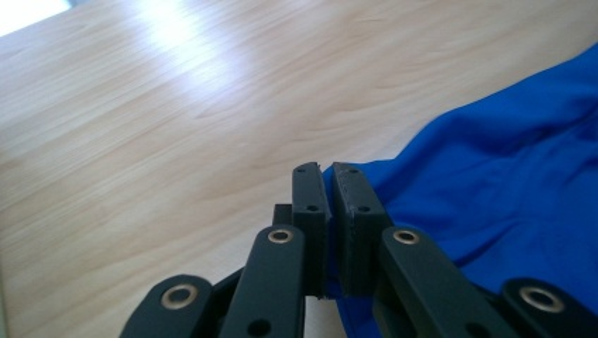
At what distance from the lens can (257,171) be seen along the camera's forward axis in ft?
0.544

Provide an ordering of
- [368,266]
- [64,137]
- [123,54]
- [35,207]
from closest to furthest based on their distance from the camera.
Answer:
[368,266] → [35,207] → [64,137] → [123,54]

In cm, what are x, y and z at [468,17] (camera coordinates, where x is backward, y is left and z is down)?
(-22.3, -12.6, -11.1)

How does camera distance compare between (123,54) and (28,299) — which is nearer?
(28,299)

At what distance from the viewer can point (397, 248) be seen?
67mm

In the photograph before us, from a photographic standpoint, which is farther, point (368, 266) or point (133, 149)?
point (133, 149)

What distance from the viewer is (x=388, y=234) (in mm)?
72

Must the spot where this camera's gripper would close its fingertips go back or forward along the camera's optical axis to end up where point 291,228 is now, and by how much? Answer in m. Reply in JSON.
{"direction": "back", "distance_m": 0.037}

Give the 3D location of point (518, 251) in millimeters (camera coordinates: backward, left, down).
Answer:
(-103, -75, 28)

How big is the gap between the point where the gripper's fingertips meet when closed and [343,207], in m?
0.031

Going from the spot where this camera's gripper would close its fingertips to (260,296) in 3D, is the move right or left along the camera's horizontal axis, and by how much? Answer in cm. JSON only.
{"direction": "left", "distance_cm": 1.7}

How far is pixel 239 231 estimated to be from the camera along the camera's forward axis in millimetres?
148

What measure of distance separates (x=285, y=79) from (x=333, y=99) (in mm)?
37

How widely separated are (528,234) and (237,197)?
0.409ft

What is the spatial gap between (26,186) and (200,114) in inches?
4.22

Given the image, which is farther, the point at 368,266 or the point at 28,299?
the point at 28,299

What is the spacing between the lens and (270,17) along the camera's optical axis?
0.246 metres

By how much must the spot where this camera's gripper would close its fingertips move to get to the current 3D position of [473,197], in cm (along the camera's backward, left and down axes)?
(-1.3, -6.2, 0.6)

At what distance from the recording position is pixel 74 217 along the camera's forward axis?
0.160 meters

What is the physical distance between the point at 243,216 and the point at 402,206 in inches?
2.98

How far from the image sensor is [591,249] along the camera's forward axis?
0.340ft

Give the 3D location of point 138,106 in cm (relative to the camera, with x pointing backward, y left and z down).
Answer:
(-20.3, 10.6, -4.2)

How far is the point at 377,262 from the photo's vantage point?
0.077m

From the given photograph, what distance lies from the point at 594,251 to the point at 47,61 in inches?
13.81

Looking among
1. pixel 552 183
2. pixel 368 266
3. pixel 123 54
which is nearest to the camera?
pixel 368 266

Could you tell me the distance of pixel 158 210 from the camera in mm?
158

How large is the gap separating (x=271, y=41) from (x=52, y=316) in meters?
0.207
